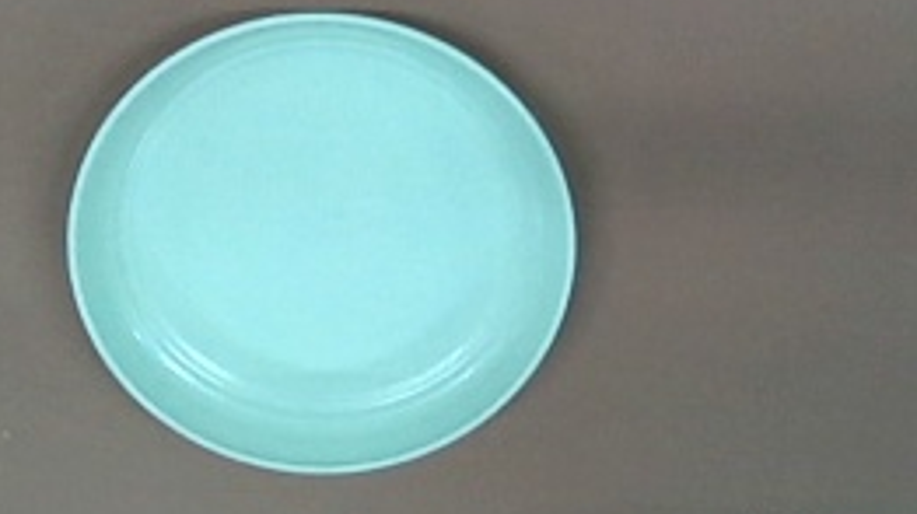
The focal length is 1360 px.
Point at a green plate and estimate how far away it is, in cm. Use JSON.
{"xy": [323, 246], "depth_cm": 55.4}
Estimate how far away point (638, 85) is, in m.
0.54
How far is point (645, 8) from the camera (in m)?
0.53
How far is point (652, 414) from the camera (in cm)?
58.5
